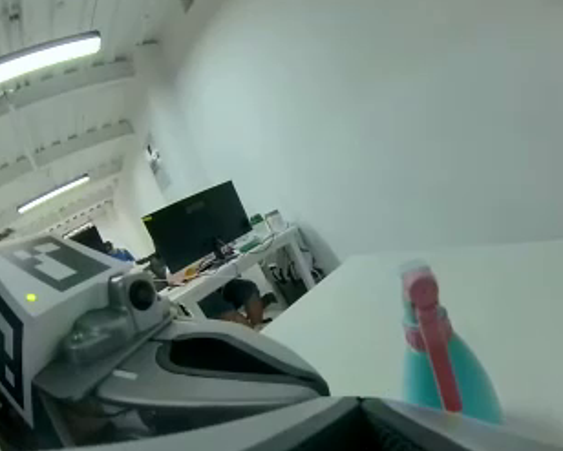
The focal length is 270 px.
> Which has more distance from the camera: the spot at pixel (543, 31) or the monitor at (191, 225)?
the monitor at (191, 225)
